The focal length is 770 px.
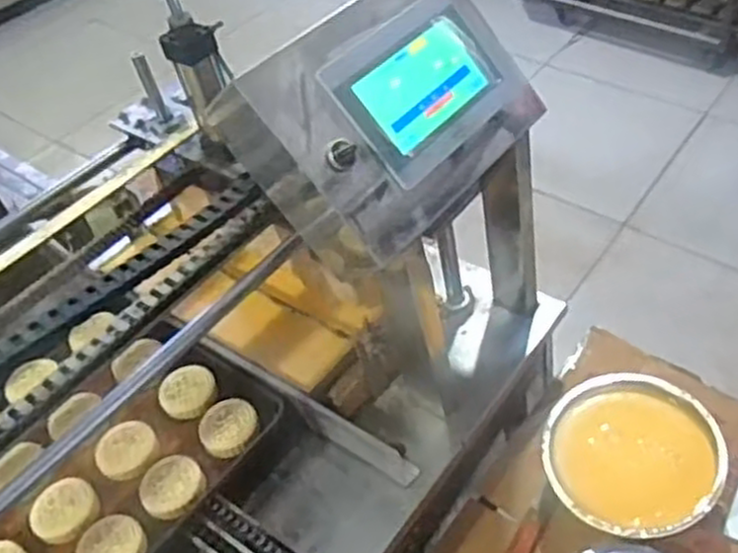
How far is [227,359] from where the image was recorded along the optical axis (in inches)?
41.84

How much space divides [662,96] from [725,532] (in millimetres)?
1976

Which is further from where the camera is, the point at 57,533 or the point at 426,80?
the point at 57,533

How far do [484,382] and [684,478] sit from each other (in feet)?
0.963

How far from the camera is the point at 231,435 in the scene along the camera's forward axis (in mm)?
1006

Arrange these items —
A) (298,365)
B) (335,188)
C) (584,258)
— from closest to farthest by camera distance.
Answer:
1. (335,188)
2. (298,365)
3. (584,258)

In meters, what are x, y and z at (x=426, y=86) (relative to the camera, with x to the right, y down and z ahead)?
(0.064, -0.205, 0.822)

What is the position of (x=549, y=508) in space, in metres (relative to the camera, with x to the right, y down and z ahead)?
(0.245, 0.310, 1.025)

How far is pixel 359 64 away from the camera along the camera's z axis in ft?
2.583

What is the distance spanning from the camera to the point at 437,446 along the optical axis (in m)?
1.045

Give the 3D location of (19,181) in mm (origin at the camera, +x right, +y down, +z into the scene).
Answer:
(-649, -183, 1552)

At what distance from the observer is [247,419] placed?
1.019 metres

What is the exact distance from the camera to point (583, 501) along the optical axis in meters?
1.000

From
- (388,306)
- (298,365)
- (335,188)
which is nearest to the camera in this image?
(335,188)

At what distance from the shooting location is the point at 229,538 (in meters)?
0.940

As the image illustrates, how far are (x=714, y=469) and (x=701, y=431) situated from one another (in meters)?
0.052

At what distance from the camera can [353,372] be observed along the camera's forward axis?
1.036 m

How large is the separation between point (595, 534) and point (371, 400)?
337mm

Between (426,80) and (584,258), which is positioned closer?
(426,80)

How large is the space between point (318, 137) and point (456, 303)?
0.438 m

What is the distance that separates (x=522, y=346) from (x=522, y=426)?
13.3 centimetres

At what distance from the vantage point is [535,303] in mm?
1095
